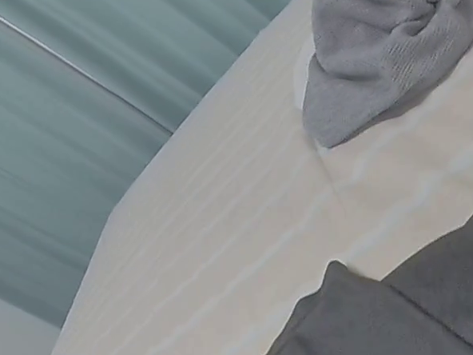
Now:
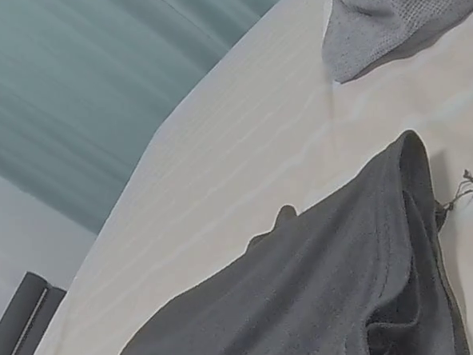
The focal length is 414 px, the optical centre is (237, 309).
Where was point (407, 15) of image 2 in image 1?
[398, 77]
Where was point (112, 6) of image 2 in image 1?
[54, 96]
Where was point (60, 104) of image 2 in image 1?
[7, 197]
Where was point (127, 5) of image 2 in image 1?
[69, 94]
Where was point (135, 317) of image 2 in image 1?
out of view
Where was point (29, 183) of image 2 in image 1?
out of view
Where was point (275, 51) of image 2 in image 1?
[233, 125]
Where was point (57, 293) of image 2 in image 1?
out of view
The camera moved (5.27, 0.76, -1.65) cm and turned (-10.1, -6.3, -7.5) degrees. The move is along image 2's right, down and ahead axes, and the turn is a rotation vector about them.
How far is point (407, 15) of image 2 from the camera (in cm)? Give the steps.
Match in image 1: (398, 77)
Lens distortion: too large to triangulate
Depth by eye: about 24.0 cm
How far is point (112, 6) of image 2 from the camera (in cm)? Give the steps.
Match in image 1: (54, 96)
Lens distortion: too large to triangulate
Depth by eye: about 142.4 cm
